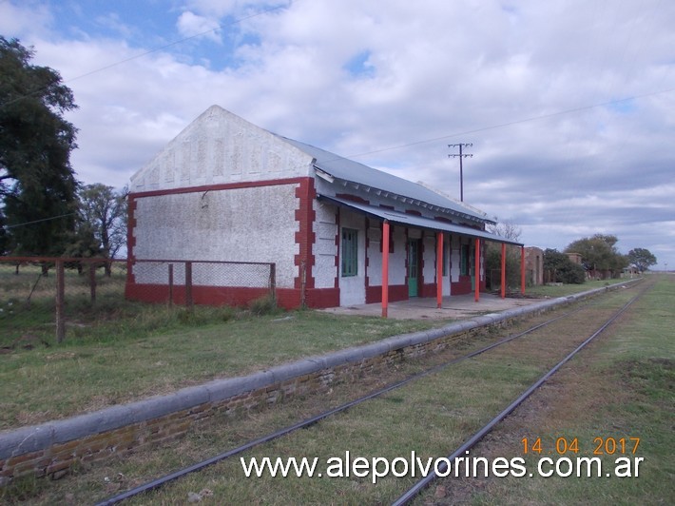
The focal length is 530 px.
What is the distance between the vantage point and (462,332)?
41.6 feet

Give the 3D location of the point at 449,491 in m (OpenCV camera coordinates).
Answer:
(0.91, 1.94, 4.30)

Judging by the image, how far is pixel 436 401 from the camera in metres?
6.98

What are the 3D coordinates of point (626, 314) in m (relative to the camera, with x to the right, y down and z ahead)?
(11.16, 2.37, 20.41)

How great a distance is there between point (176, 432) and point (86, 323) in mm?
9210

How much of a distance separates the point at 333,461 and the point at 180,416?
1.79 m

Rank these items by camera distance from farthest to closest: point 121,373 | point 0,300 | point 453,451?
point 0,300 → point 121,373 → point 453,451

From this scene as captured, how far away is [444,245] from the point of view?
964 inches

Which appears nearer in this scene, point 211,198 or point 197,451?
point 197,451

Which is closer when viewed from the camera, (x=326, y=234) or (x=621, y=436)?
(x=621, y=436)

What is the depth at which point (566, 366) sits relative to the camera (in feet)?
31.4

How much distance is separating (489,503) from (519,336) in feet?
34.1

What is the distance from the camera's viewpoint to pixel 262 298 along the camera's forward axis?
47.0ft

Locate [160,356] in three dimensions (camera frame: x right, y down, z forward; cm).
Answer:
(-266, 155, 791)

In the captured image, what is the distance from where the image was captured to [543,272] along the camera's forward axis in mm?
48875

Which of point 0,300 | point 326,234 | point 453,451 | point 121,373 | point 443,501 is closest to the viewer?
point 443,501

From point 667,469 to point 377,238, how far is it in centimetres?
1415

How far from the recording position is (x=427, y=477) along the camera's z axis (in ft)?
14.6

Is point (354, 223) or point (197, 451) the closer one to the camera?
point (197, 451)

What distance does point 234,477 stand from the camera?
4.40 meters

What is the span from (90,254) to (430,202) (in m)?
28.5

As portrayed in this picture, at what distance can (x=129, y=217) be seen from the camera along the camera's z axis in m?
19.8

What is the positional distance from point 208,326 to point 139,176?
10.2 metres
